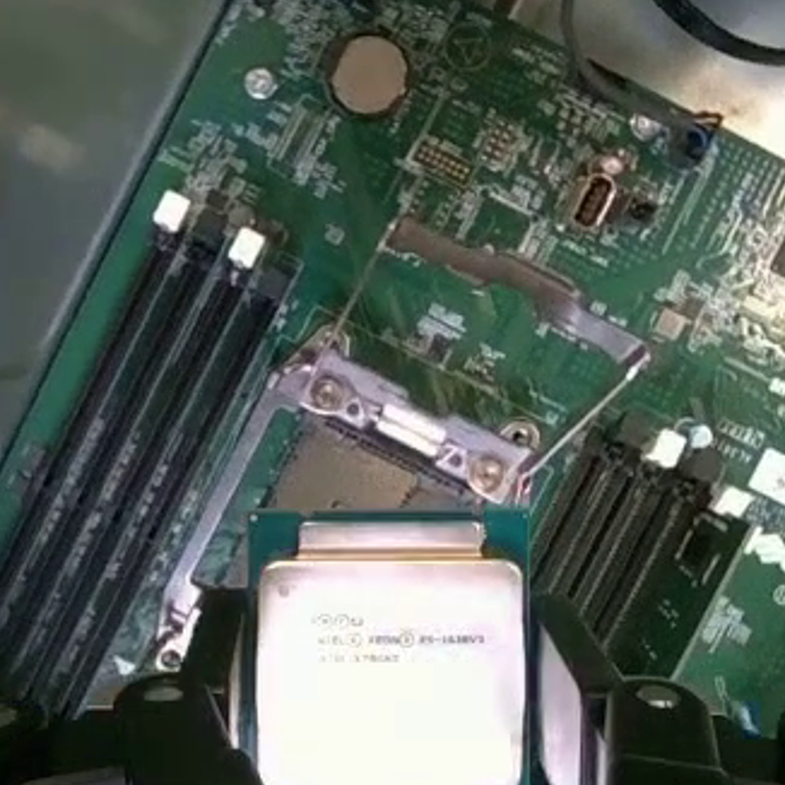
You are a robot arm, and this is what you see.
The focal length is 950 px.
Q: i need the depth for the cpu socket
A: 0.245 m
Q: what is distance of the coin cell battery to the camera
A: 0.243 m
Q: the coin cell battery how wide
A: 0.019 m
Q: Please estimate how far the coin cell battery at [367, 71] lies from the cpu socket at [352, 482].
A: 0.106 m
